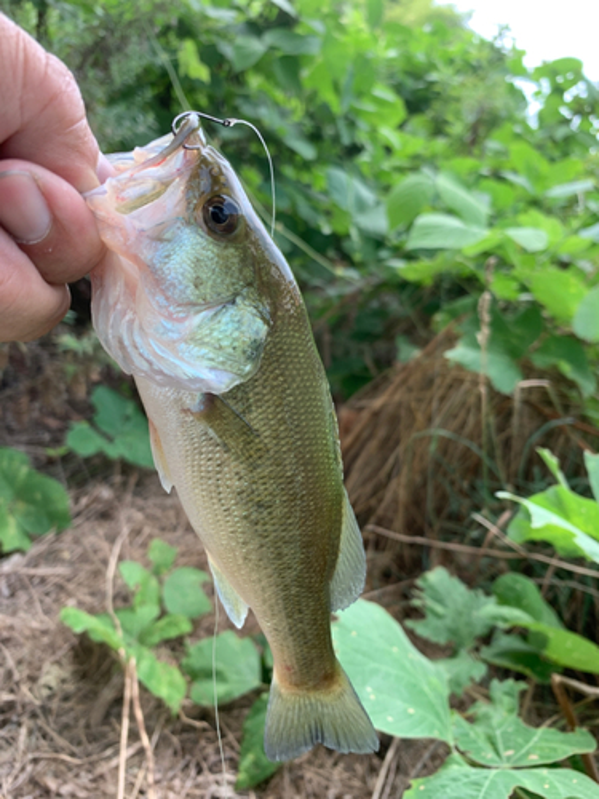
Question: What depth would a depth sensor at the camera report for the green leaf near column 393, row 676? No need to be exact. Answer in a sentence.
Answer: The distance between the lens and the green leaf near column 393, row 676 is 17in.

